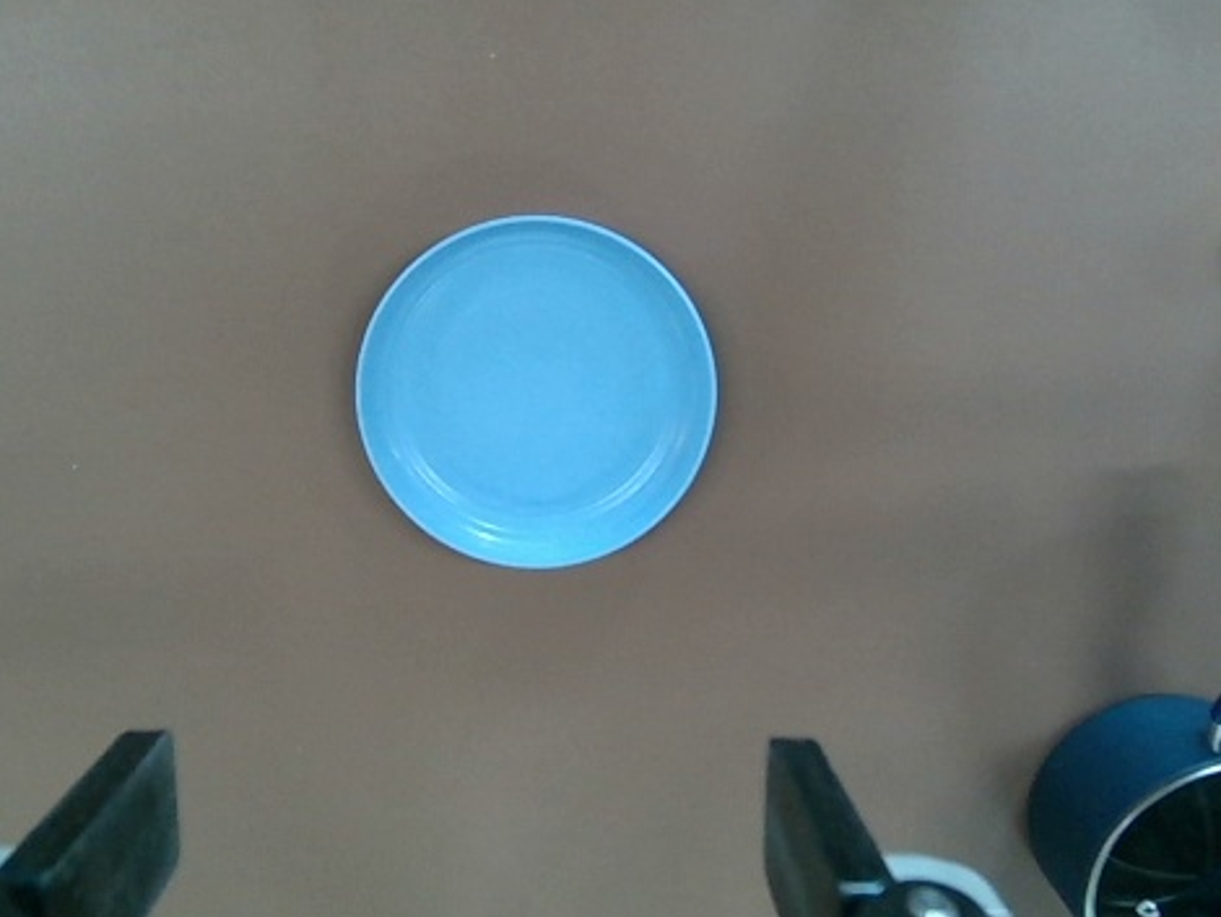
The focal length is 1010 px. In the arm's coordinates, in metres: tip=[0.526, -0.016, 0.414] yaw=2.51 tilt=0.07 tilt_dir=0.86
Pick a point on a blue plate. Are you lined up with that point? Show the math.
Blue plate: at (536, 385)
Going straight down, the gripper lands at: (524, 365)
Offset right in the picture ≈ 0.007 m
Offset up in the picture ≈ -0.012 m
Picture right, in the arm's axes = (cos(yaw), sin(yaw)) = (cos(2.51), sin(2.51)) = (-0.807, 0.590)
Picture up, in the arm's axes = (-sin(yaw), cos(yaw)) = (-0.590, -0.807)
Move = offset right × picture right + offset up × picture up = 0.007 × (-0.807, 0.590) + (-0.012) × (-0.590, -0.807) = (0.001, 0.014) m
Target = tip + move = (0.526, -0.016) + (0.001, 0.014) = (0.527, -0.002) m
Length of the move = √(0.001² + 0.014²) = 0.014 m
Lined up (within 0.02 m)? 0.014 < 0.02, so yes
